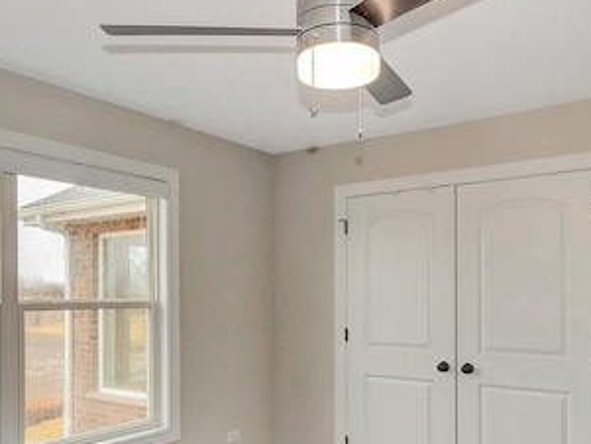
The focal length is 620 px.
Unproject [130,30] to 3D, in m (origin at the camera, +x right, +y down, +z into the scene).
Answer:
(-0.45, -0.52, 1.72)

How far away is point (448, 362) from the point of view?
12.5 feet

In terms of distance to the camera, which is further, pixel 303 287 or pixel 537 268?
pixel 303 287

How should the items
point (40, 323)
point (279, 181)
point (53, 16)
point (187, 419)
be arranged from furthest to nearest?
point (279, 181) > point (187, 419) > point (40, 323) > point (53, 16)

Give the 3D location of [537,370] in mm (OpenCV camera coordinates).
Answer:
(1384, 851, 3492)

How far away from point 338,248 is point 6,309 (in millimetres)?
2187

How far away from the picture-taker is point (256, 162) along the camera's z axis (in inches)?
182

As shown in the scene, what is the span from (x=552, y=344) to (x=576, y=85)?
1.43 m

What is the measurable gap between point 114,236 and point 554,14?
8.48ft

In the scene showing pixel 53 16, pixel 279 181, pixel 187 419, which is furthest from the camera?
pixel 279 181

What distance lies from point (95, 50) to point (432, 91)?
66.8 inches

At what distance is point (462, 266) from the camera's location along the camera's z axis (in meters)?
3.81

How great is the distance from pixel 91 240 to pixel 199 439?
147 cm

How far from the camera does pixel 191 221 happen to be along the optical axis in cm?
404

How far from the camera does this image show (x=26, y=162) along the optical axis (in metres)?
3.11

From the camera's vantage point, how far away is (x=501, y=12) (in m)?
2.39

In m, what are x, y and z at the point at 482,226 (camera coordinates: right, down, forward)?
(1.14, 0.03, 3.75)

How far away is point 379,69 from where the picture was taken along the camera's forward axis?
1791 mm

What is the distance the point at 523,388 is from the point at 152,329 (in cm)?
223

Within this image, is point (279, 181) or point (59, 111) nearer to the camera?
point (59, 111)

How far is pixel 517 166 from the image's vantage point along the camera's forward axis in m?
3.65

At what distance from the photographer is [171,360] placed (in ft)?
12.5
